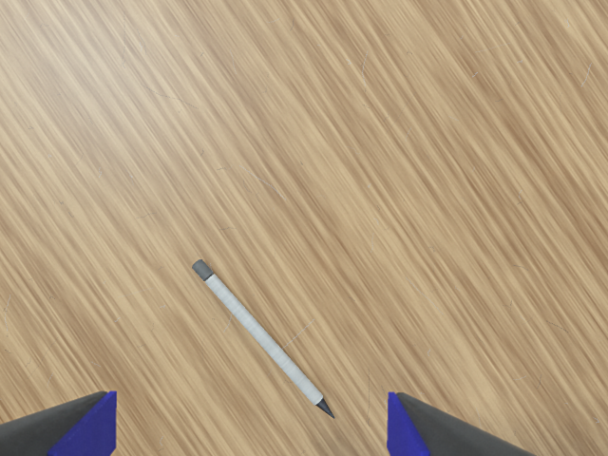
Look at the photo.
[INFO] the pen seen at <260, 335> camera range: 0.250 m.
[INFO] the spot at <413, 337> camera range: 0.257 m.
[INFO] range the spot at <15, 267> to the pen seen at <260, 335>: 0.147 m.
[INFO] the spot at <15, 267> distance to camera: 0.258 m.
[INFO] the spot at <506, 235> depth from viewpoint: 0.257 m.
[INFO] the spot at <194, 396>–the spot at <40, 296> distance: 0.106 m.
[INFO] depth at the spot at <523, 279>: 0.257 m.
